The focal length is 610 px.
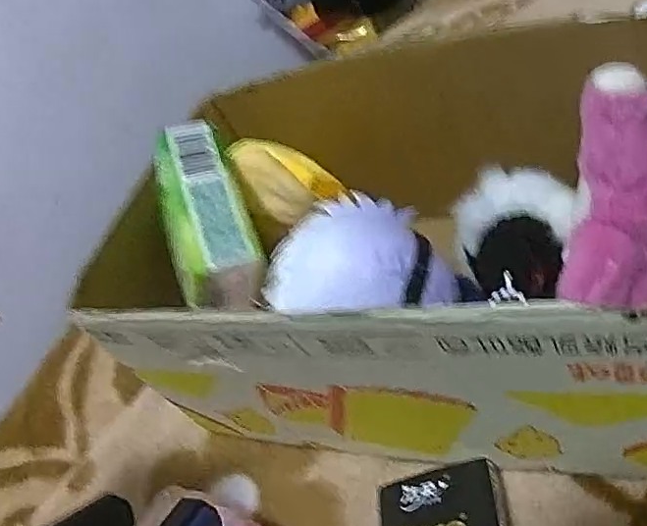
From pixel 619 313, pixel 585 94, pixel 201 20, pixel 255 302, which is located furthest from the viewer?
pixel 201 20

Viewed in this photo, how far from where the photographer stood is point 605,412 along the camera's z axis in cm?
16.0

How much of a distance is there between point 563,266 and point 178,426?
0.22m

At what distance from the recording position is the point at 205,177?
240 millimetres

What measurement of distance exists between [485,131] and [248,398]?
15.9cm

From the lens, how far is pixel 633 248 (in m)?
0.18

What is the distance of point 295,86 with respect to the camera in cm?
29.1

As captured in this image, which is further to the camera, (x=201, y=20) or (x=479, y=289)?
(x=201, y=20)

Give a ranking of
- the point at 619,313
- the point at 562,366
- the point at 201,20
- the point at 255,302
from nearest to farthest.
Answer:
the point at 619,313 < the point at 562,366 < the point at 255,302 < the point at 201,20

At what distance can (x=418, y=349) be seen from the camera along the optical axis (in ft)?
0.53

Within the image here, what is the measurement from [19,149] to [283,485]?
100.5 cm

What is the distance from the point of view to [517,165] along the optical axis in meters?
0.28

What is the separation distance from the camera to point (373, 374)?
0.18m

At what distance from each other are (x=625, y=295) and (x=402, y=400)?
0.08 metres

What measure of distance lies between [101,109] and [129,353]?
3.308ft

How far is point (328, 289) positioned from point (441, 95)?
4.51 inches

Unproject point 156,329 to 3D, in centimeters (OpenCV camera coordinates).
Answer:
(-6.0, 2.2, 20.9)

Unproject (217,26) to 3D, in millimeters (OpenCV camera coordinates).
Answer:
(-246, -505, 1222)

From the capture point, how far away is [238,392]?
237mm

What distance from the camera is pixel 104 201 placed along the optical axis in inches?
46.40

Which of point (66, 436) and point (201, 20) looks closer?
point (66, 436)

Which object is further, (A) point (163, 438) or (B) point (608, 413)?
(A) point (163, 438)

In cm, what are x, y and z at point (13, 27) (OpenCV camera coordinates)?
(-59.3, -43.7, 95.7)
